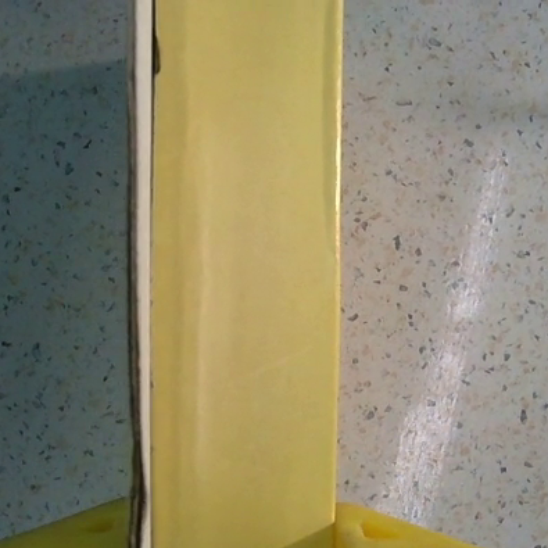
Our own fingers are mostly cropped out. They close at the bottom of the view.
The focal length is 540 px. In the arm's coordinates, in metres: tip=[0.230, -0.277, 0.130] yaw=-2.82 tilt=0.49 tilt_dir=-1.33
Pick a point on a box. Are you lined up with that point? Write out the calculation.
Box: pixel (237, 278)
Going straight down, the gripper lands at: (237, 530)
Offset right in the picture: about -0.001 m
Offset up in the picture: about 0.041 m
Picture right, in the arm's axes = (cos(yaw), sin(yaw)) = (cos(-2.82), sin(-2.82)) = (-0.949, -0.316)
Picture up, in the arm's axes = (-sin(yaw), cos(yaw)) = (0.316, -0.949)
Move = offset right * picture right + offset up * picture up = -0.001 * (-0.949, -0.316) + 0.041 * (0.316, -0.949) = (0.014, -0.039) m
New position = tip + move = (0.230, -0.277) + (0.014, -0.039) = (0.244, -0.316) m
Length of the move = sqrt(0.014^2 + (-0.039)^2) = 0.041 m
Lined up (within 0.02 m)? 0.041 >= 0.02, so no
